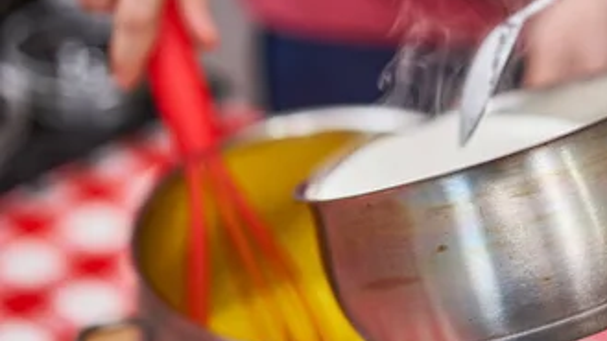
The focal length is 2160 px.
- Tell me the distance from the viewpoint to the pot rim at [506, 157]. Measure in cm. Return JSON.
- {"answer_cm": 82.9}
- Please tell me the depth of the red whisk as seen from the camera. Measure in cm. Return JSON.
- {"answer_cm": 107.8}
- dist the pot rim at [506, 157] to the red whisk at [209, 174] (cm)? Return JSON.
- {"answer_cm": 28.2}
